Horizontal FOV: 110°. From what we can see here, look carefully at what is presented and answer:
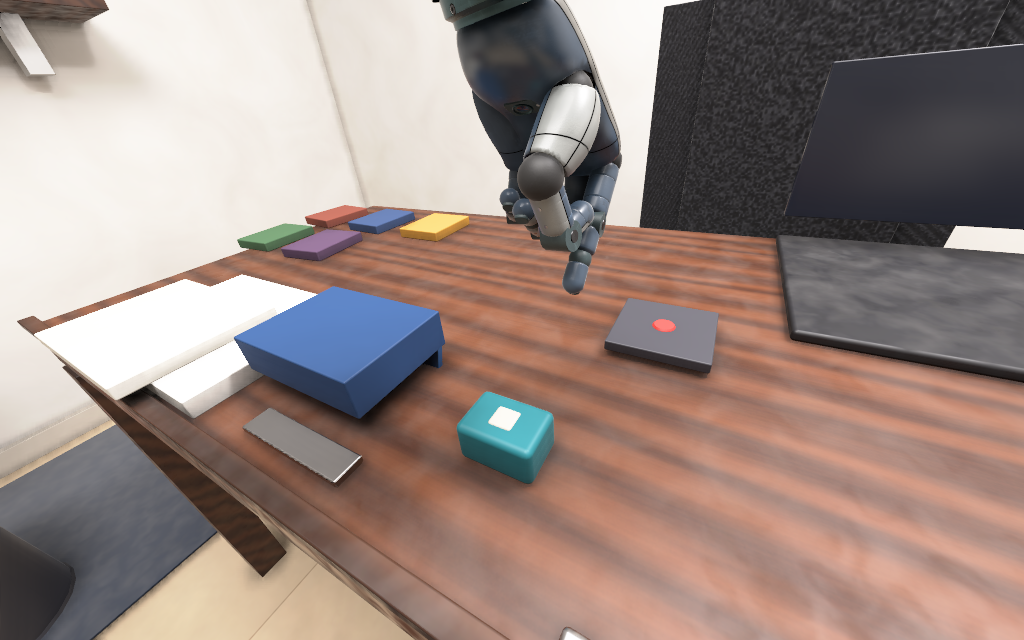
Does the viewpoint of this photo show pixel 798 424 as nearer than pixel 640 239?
Yes

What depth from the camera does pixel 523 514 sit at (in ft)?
0.879

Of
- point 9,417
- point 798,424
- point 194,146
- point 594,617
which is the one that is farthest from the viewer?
point 194,146

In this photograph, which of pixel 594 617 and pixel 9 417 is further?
pixel 9 417

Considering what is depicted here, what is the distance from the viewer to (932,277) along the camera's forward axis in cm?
48.2

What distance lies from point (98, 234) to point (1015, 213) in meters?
2.520

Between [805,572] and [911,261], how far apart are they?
55.6 centimetres

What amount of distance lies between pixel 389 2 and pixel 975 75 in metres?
2.073

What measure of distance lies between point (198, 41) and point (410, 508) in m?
2.274

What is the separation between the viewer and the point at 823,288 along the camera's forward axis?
1.574 feet

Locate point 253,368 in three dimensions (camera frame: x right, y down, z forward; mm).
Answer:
(-291, 55, 405)

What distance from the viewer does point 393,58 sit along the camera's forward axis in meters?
1.829

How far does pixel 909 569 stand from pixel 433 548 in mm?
300

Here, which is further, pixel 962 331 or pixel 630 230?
pixel 630 230

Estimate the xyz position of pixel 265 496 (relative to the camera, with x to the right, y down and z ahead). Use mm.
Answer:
(-195, 140, 286)

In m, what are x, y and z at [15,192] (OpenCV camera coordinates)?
(-1.709, -0.439, 1.240)

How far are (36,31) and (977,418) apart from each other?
2436mm

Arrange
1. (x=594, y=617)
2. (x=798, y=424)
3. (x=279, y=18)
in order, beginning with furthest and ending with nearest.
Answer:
(x=279, y=18), (x=798, y=424), (x=594, y=617)

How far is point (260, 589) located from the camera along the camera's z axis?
0.943 m

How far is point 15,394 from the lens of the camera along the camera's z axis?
4.351 feet

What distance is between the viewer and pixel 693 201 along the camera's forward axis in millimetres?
905

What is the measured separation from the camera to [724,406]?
0.341 metres

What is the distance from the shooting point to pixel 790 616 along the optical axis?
206 millimetres
